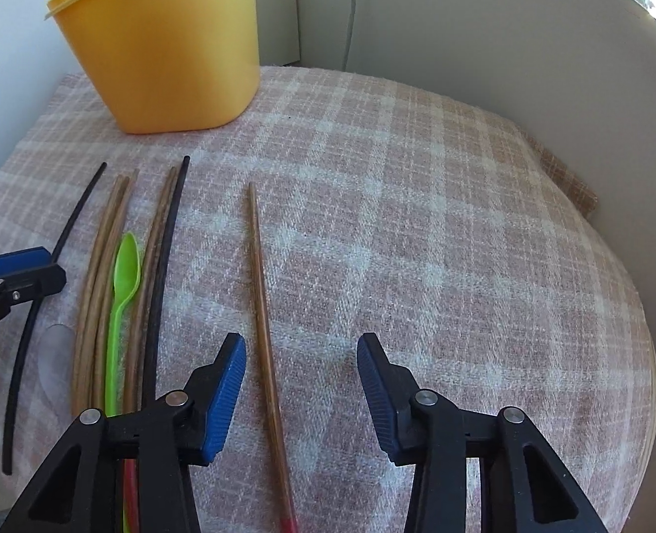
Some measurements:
Query: What's the depth of the red-tipped brown chopstick at (263,312) in this frame? In cm, please. Number only.
Result: 13.7
Query: How far does the camera sit from pixel (514,215)? In cm, please. Number only.
Result: 17.0
Query: Could you work out the distance between pixel (556,309) and the red-tipped brown chopstick at (263,312)? In cm, please. Number only.
Result: 16.6
